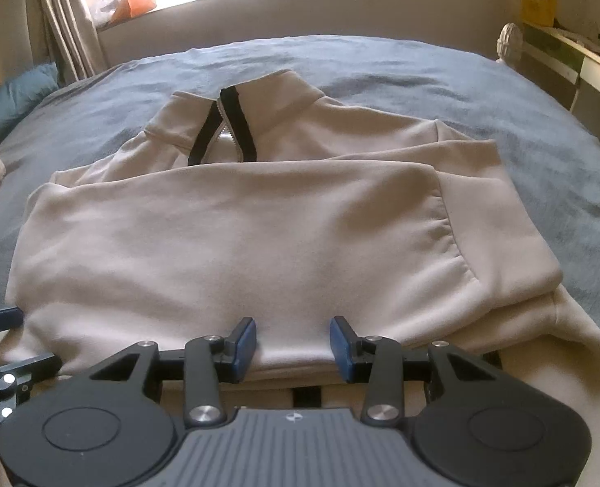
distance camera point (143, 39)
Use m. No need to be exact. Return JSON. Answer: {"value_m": 1.19}
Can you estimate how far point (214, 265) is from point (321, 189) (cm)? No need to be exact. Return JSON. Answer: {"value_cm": 9}
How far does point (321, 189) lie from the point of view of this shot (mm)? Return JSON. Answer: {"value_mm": 222}
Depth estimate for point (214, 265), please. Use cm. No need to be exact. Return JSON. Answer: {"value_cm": 19}
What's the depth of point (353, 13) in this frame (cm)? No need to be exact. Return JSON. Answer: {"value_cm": 110}
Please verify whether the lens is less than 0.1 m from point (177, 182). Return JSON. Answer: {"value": false}
